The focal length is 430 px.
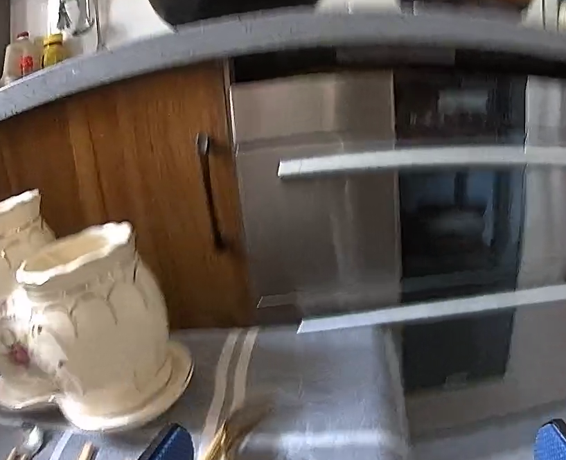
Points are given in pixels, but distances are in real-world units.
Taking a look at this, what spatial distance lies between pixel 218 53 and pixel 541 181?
0.467m

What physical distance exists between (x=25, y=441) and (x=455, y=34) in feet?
1.957

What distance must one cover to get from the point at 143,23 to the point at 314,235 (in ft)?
2.707

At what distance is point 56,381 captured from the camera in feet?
0.736

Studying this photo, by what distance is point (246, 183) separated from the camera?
0.541 meters

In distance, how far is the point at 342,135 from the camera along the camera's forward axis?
0.524 meters

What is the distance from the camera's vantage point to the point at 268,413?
0.803 feet

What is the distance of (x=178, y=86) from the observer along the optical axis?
50.6cm

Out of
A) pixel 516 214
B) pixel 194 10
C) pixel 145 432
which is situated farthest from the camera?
pixel 194 10

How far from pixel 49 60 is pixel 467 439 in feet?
4.304

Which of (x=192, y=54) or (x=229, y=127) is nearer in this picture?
(x=192, y=54)

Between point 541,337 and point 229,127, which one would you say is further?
point 541,337

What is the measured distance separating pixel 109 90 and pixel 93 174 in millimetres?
112

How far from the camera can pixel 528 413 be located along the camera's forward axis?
66.1 cm

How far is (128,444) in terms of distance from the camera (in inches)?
9.25

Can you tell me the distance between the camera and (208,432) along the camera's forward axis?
238mm

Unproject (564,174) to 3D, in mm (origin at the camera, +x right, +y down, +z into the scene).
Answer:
(406, -100, 528)

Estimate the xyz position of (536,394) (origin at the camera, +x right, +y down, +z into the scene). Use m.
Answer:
(0.467, 0.295, 0.645)

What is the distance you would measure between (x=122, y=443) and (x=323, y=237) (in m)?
0.383

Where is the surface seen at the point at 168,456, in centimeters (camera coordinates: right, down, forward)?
(-3.0, 5.4, 9.2)

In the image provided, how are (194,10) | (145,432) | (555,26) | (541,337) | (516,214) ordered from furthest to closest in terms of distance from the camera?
(194,10) → (541,337) → (516,214) → (555,26) → (145,432)

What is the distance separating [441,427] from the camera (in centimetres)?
66.4

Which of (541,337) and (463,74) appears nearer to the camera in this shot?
(463,74)
